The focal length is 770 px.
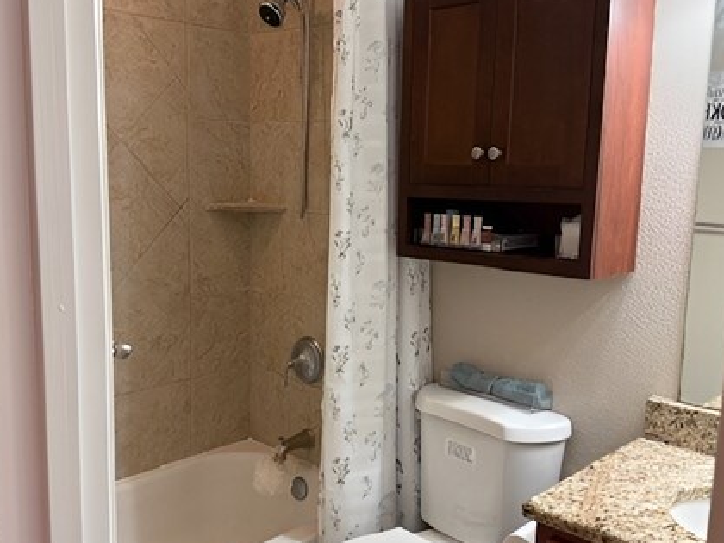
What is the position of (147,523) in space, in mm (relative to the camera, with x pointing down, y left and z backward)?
(870, 742, -2640)

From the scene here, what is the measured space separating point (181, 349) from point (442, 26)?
144 cm

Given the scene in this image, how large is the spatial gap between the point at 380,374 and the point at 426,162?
0.60 meters

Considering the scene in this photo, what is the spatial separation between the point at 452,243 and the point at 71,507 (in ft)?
4.69

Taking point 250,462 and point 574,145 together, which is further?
point 250,462

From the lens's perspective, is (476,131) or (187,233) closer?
(476,131)

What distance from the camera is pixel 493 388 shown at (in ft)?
6.91

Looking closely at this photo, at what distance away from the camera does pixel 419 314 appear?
7.41ft

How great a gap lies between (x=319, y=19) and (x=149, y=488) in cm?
169

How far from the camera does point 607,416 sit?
1982 mm

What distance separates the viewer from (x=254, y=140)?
2814mm

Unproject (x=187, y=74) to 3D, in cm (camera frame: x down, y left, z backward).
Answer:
(-66, 59, -260)

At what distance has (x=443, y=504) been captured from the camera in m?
2.11

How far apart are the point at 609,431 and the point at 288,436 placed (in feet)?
4.08

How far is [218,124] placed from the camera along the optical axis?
2721 millimetres

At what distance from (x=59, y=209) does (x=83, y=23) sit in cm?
16

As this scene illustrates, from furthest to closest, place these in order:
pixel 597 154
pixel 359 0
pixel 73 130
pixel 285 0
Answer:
pixel 285 0, pixel 359 0, pixel 597 154, pixel 73 130

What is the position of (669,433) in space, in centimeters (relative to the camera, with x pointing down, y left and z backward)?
(39, -74, -186)

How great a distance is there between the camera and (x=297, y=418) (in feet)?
9.16

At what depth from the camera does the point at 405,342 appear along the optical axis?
2219 mm

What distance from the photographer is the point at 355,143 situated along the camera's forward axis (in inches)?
80.6

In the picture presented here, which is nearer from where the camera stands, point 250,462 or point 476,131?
point 476,131

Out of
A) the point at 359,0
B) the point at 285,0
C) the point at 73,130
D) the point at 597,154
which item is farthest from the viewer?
the point at 285,0
